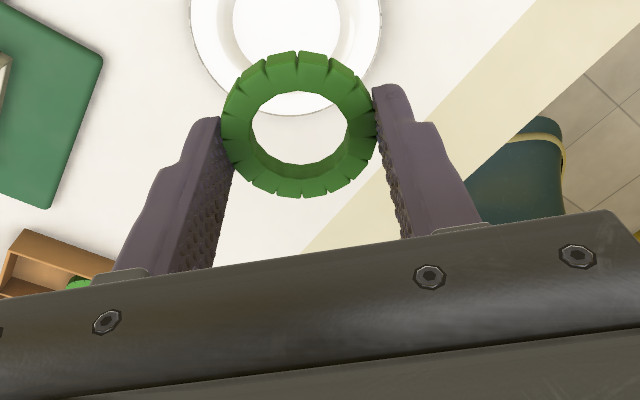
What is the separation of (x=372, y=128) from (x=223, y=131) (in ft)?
0.166

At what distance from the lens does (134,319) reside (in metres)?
0.064

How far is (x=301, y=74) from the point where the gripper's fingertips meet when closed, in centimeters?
2.5

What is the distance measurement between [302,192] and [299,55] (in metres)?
0.051

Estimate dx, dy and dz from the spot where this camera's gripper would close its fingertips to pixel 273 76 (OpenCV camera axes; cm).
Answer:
(-0.7, -1.1, -2.2)

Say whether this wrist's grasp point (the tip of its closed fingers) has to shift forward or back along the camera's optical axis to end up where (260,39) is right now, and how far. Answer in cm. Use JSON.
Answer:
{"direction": "forward", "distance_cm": 12.1}

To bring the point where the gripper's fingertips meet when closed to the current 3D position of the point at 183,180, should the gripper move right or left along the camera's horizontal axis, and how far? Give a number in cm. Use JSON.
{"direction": "left", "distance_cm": 3.1}

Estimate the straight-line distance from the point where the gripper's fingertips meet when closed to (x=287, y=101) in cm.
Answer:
14.8

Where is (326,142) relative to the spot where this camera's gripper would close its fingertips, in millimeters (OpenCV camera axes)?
(12, -19, 178)

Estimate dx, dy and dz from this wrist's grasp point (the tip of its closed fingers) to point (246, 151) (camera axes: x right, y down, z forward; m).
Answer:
(-0.019, 0.010, -0.005)

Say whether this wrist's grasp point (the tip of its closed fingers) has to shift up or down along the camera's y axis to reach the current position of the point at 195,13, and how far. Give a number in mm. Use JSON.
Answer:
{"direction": "up", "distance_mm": 87}

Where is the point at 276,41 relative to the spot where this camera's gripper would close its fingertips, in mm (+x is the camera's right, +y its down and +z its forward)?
(-22, -78, 122)

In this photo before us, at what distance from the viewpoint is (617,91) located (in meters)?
1.178

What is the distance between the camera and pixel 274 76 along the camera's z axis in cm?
12.8

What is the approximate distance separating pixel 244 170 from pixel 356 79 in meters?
0.051

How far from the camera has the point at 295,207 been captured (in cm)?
37.1

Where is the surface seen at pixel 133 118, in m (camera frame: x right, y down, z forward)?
(-0.141, -0.061, 0.310)

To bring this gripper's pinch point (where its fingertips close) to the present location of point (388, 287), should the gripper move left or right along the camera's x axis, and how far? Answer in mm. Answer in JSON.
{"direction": "right", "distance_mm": 17}

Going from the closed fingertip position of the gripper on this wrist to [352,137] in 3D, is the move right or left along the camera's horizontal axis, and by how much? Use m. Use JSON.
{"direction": "right", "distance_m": 0.019}

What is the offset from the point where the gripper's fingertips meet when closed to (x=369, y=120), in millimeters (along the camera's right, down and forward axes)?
(24, 0, -12)
